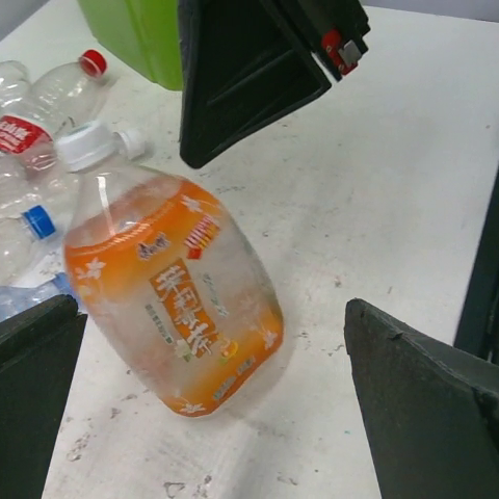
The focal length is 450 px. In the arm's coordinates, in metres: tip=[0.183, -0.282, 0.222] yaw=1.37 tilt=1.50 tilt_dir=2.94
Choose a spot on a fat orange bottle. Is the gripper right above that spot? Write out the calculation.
Fat orange bottle: pixel (171, 283)
Where the gripper would land: (252, 449)
Gap right in the image ~ -0.034 m
Gap up in the image ~ 0.056 m
Image right, in the arm's axes = (cos(yaw), sin(yaw)) = (cos(1.37), sin(1.37)) = (0.199, 0.980)
Image up, in the arm's axes = (-sin(yaw), cos(yaw)) = (-0.980, 0.199)
Move = gap right * image right + gap up * image up = -0.034 * (0.199, 0.980) + 0.056 * (-0.980, 0.199) = (-0.062, -0.022) m
Target = tip + move = (0.183, -0.282) + (-0.062, -0.022) = (0.121, -0.304) m
Length of the move = sqrt((-0.062)**2 + (-0.022)**2) = 0.066 m
Lined up (within 0.02 m)? 0.066 >= 0.02, so no
